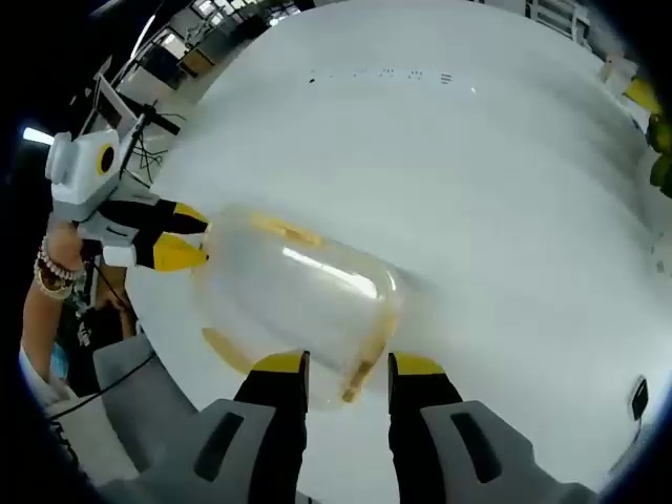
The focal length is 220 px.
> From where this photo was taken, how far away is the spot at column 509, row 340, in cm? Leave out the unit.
14.7
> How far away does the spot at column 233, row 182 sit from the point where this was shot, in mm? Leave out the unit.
290
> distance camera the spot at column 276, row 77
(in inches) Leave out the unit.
12.9
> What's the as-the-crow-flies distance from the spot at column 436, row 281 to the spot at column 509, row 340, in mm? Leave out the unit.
92
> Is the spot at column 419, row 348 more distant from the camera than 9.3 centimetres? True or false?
true
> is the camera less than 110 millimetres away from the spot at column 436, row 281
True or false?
false
